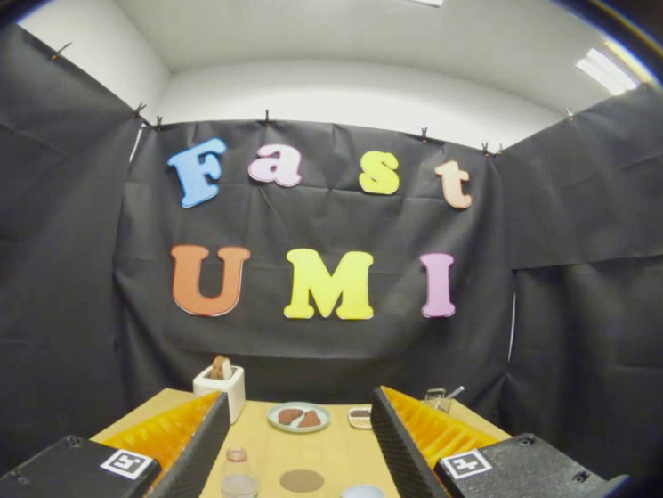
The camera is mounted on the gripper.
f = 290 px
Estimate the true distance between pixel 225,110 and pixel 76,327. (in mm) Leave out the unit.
1383

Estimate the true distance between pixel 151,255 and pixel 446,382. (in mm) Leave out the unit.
1372

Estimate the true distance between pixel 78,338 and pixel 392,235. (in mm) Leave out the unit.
1321

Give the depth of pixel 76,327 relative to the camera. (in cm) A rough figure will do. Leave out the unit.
70

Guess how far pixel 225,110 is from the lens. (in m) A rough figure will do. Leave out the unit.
1.34

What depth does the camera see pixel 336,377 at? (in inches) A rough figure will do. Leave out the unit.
39

